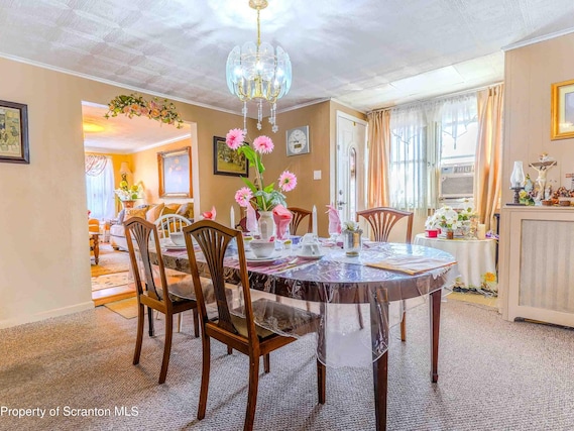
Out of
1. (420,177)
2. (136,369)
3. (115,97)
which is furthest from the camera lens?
(420,177)

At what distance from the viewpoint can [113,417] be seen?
4.93ft

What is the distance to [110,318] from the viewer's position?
2.78 meters

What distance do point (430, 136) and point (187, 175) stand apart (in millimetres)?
4267

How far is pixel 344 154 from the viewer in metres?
4.21

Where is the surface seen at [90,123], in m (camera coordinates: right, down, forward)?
(-3.05, -1.42, 4.96)

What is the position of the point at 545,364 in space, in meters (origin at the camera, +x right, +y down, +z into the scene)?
(1.51, 0.88, 1.91)

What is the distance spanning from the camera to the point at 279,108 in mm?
4265

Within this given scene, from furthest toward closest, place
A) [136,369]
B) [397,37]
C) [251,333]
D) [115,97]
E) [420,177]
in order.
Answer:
[420,177]
[115,97]
[397,37]
[136,369]
[251,333]

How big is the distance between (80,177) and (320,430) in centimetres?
291

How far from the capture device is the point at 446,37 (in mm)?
2457

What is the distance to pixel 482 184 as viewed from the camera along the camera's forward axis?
373cm

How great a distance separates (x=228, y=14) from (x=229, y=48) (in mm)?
493

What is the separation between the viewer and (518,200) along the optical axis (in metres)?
2.60

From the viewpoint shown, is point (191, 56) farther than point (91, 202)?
No

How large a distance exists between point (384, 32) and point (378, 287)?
200 cm

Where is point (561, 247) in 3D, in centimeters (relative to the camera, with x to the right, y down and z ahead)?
(200, 24, 237)

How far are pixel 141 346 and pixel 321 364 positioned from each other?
1245 mm

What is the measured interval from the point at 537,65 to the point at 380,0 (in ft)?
5.01

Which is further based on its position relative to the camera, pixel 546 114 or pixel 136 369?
pixel 546 114

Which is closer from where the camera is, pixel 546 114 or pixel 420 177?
pixel 546 114

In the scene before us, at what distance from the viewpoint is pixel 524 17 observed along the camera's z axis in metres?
2.21

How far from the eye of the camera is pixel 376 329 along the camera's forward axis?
126cm
